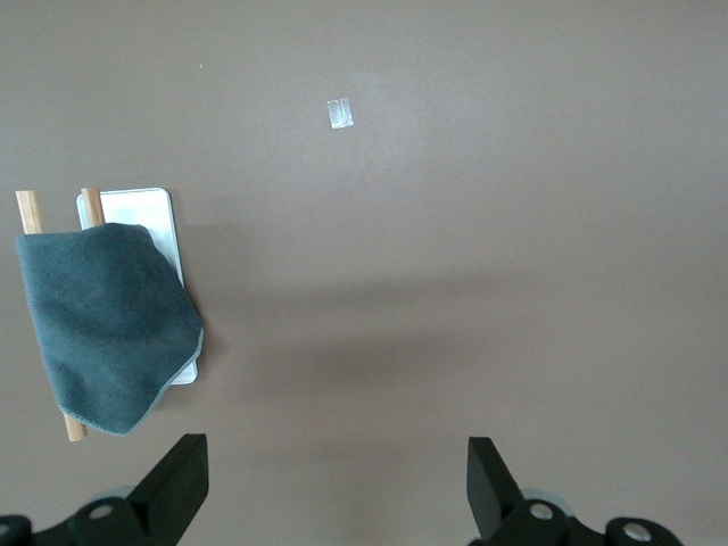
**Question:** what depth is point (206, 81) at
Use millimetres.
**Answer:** Approximately 484 mm.

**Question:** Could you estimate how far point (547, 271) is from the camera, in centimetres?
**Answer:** Approximately 52.2 cm.

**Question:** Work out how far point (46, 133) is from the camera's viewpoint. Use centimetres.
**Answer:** Approximately 49.5 cm.

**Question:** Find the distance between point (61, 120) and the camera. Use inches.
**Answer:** Approximately 19.4 in.

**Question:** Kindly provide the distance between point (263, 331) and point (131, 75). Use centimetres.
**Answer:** Approximately 32.3 cm.

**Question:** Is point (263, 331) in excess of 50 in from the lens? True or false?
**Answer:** False.

